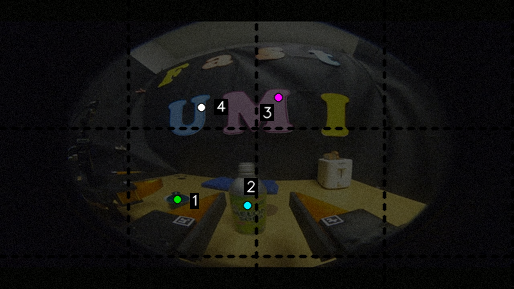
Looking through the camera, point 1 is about 28.0 centimetres away.
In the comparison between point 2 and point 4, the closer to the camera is point 2.
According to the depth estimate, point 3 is 56.4 centimetres from the camera.
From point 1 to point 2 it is 25.5 centimetres.
